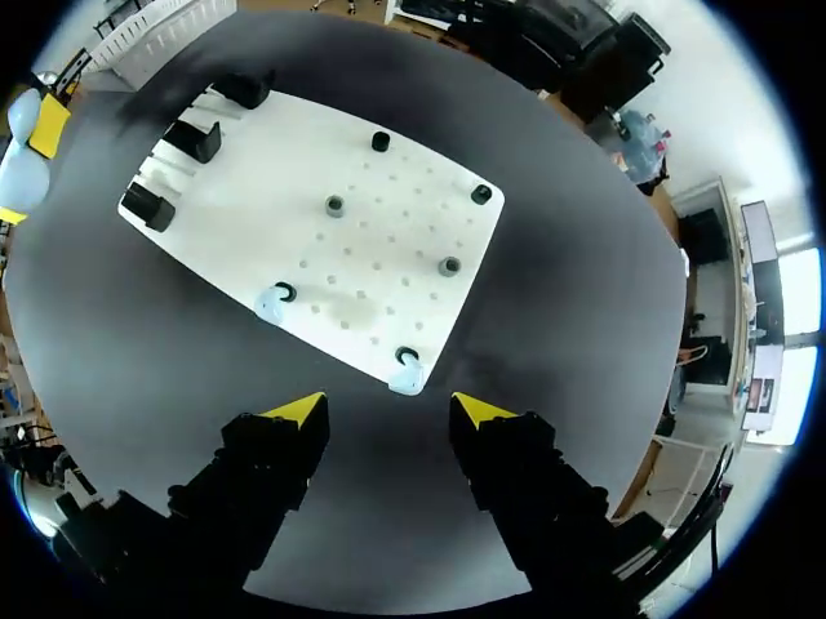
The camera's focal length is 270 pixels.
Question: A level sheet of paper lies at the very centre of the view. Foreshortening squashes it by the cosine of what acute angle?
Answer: 13 degrees

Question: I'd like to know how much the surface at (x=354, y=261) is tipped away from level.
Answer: 0 degrees

